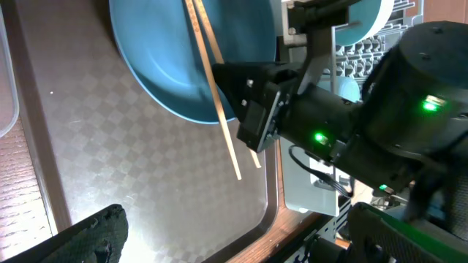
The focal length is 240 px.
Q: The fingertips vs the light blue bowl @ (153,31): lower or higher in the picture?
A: Lower
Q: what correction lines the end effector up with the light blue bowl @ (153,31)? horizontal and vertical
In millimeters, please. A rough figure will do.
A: Left 87 millimetres, then up 57 millimetres
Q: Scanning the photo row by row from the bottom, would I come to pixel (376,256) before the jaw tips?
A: Yes
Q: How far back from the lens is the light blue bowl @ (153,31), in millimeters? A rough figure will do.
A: Approx. 253 millimetres
